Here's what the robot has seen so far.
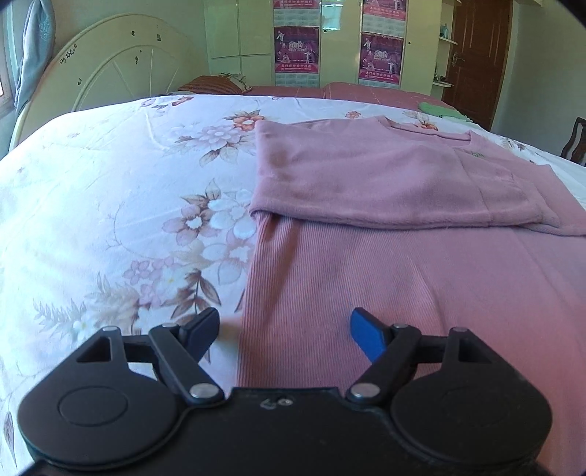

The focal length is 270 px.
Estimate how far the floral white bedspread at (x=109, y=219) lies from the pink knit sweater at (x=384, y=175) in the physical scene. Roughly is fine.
About 27 centimetres.
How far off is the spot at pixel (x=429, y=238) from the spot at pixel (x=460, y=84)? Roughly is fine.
Just about 315 centimetres.
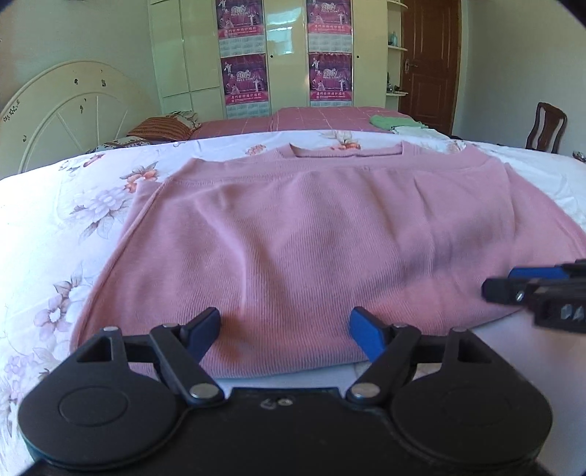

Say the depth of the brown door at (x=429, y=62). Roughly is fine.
Looks like 214 centimetres.
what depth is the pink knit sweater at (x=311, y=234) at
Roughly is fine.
It's roughly 20 centimetres from the lens.
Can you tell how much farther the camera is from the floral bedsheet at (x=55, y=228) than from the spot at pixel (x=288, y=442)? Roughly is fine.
20 centimetres, approximately.
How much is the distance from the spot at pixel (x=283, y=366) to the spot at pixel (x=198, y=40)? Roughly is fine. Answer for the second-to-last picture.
Around 239 centimetres, point to point.
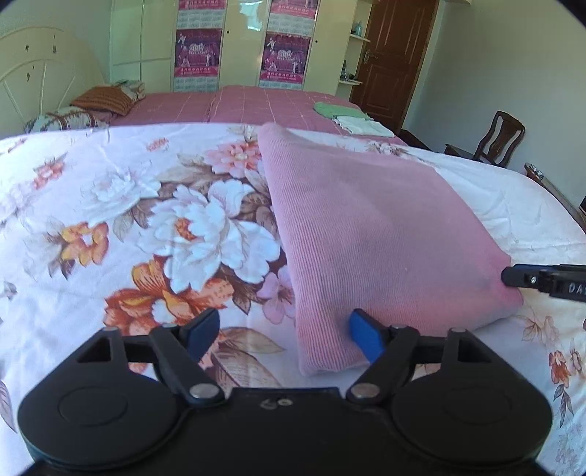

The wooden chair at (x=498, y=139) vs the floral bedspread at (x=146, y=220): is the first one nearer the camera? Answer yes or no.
no
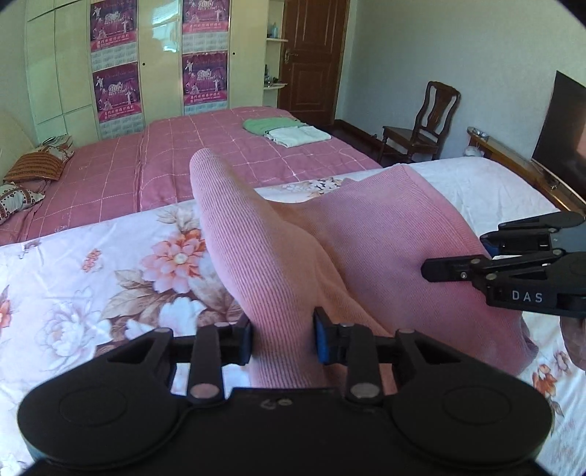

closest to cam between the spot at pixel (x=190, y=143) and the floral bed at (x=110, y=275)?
The floral bed at (x=110, y=275) is closer.
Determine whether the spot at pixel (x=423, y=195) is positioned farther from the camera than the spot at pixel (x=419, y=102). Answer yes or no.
no
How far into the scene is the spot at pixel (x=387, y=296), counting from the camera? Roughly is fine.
That's 21 centimetres.
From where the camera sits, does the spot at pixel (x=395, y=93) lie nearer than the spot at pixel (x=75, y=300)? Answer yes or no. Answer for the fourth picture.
no
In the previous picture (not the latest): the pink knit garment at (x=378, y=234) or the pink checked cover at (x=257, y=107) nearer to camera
Closer: the pink knit garment
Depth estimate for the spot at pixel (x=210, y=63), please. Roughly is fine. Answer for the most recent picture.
It's about 176 centimetres away.
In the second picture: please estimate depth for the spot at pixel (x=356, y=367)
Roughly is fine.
13 centimetres.
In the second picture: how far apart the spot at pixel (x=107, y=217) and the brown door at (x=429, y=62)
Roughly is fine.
Around 324 centimetres.
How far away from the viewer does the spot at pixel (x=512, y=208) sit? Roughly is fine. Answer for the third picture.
That's 37 centimetres.
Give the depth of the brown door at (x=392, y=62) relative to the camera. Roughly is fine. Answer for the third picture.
231 centimetres.
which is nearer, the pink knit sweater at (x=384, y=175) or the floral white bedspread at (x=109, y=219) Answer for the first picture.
Closer: the floral white bedspread
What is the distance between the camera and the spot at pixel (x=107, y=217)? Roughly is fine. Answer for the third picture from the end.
25 centimetres.
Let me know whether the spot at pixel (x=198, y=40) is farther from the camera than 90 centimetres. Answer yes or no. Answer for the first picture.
yes
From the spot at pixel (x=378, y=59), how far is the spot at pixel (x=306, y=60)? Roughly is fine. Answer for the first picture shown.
It's about 62 centimetres.
